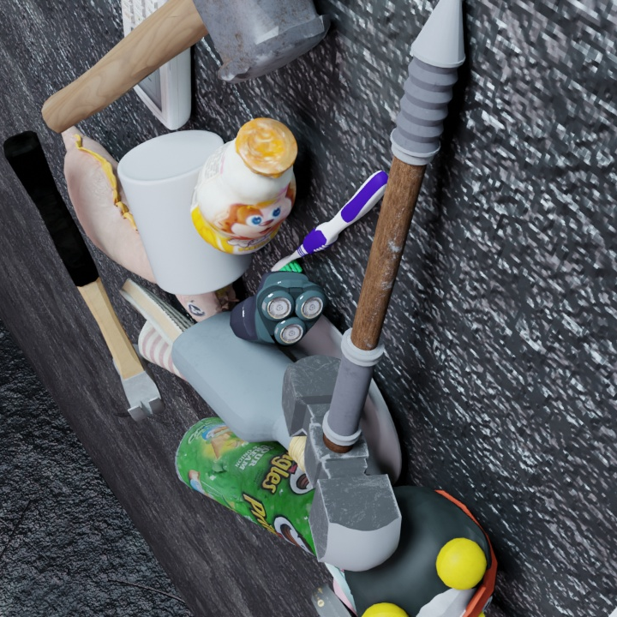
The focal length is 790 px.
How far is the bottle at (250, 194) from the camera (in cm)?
49.2
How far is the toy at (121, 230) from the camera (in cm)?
74.2
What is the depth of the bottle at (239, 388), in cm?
62.0
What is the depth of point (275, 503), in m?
0.61
